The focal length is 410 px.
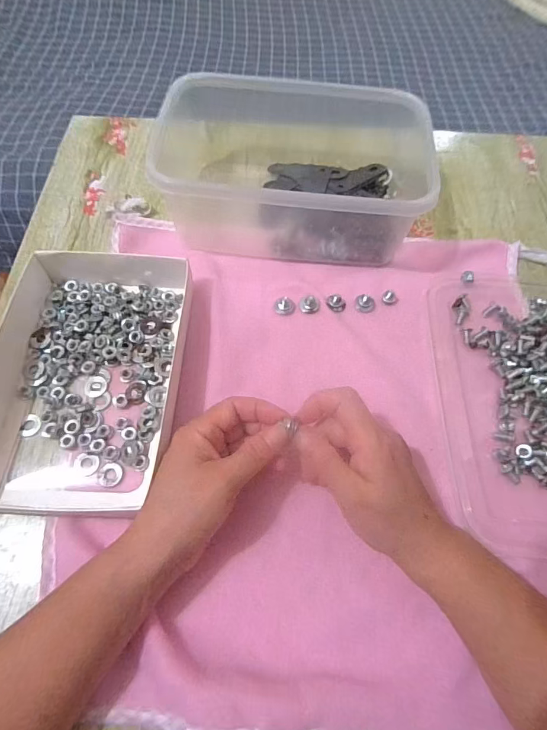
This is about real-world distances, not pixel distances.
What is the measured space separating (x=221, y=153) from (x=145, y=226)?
0.476 feet

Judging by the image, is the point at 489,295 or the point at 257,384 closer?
the point at 257,384

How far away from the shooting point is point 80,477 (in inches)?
11.90

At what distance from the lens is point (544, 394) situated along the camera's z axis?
0.328m

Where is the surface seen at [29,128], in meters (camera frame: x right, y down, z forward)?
(-0.360, -0.349, 0.593)

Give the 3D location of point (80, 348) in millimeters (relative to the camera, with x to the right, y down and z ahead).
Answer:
(-161, -15, 340)

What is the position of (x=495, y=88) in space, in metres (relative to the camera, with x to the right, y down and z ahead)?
(0.402, -0.502, 0.721)

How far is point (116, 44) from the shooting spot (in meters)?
0.723

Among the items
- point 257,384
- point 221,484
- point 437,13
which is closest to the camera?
point 221,484

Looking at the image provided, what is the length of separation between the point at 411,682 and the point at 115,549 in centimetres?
19.5

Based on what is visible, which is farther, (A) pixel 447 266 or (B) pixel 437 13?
(B) pixel 437 13

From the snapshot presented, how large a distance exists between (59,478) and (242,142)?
40.6 centimetres

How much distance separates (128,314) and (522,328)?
13.64 inches

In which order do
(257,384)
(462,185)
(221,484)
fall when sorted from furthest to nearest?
(462,185)
(257,384)
(221,484)

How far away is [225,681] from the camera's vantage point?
23.7cm

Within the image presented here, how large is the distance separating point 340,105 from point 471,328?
0.296 m

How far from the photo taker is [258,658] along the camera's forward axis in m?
0.258

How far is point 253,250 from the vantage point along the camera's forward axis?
392mm

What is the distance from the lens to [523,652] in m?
0.224

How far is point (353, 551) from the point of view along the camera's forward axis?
0.283m

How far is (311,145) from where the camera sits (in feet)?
1.564

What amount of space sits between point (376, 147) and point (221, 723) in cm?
53.8
